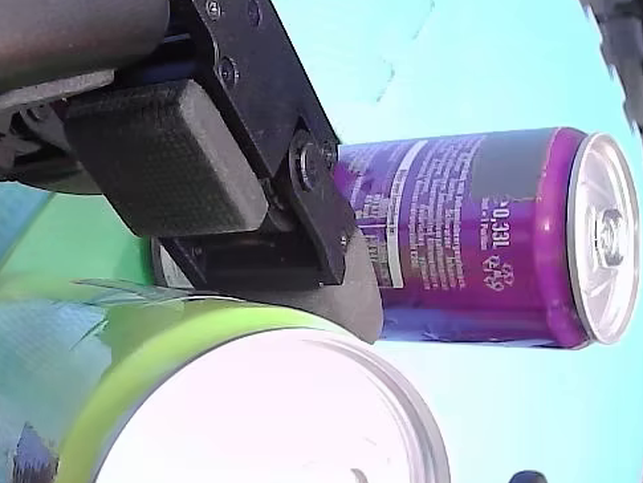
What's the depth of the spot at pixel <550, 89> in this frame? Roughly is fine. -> 52cm.
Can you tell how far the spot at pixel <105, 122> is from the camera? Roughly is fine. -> 11cm.
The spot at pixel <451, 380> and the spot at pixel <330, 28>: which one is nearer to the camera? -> The spot at pixel <330, 28>.
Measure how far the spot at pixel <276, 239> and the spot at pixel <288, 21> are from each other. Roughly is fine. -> 21cm.
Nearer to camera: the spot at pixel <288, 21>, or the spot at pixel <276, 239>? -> The spot at pixel <276, 239>.
